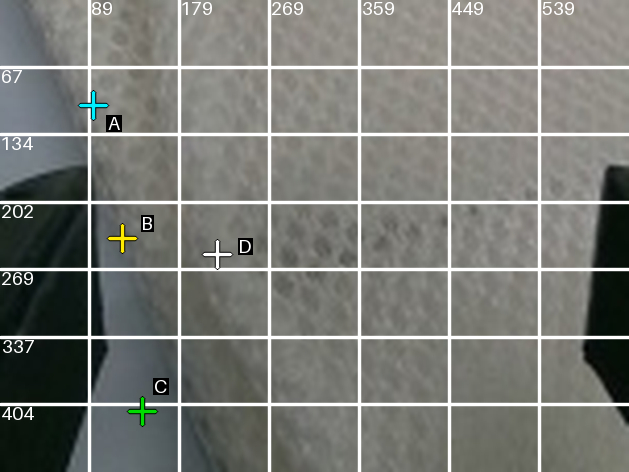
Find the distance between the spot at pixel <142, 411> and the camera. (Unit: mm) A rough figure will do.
129mm.
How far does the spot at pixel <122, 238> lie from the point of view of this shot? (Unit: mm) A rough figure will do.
132mm.
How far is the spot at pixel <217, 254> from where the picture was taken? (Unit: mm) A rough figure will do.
128mm.
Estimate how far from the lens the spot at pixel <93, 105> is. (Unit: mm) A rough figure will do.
133mm.
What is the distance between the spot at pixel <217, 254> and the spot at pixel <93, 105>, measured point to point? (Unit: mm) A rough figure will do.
30mm.
